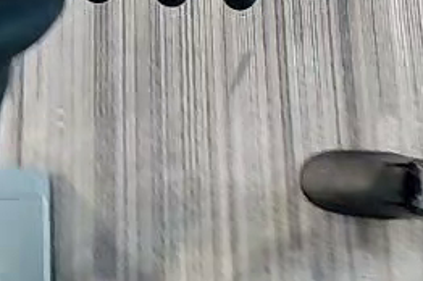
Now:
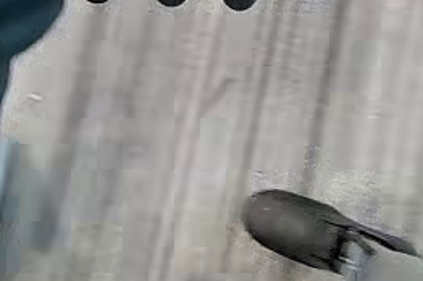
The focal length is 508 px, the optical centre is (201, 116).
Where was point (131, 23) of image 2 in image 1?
[137, 29]
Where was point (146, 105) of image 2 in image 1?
[172, 104]
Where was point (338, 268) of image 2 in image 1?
[416, 206]
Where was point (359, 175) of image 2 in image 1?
[408, 111]
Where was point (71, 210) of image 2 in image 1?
[126, 229]
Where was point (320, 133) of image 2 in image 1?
[355, 81]
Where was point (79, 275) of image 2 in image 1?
out of view
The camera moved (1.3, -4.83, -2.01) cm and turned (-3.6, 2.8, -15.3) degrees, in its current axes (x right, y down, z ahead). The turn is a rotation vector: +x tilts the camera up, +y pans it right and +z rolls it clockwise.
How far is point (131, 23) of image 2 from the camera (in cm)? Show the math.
Match in image 1: (137, 29)
Lens distortion: small
Corrected for the turn = (137, 29) rotated by (3.6, -2.8, 15.3) degrees = (141, -22)
Shift in y = -22 − 23 = -45 px
Pixels from centre = -22 − 116 = -138 px
Depth = (focal length × move down − pixels from centre × move ahead) / shift = (508 × (-4.83) − (-138) × (-2.01)) / (-45) = (-2453.64 − 277.38) / (-45) = -2731.02 / (-45) = 60.7 cm
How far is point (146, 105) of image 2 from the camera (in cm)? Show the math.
Match in image 1: (172, 104)
Lens distortion: small
Corrected for the turn = (172, 104) rotated by (3.6, -2.8, 15.3) degrees = (156, 62)
Shift in y = 62 − 105 = -43 px
Pixels from centre = 62 − 116 = -54 px
Depth = (focal length × move down − pixels from centre × move ahead) / shift = (508 × (-4.83) − (-54) × (-2.01)) / (-43) = (-2453.64 − 108.54) / (-43) = -2562.18 / (-43) = 59.6 cm
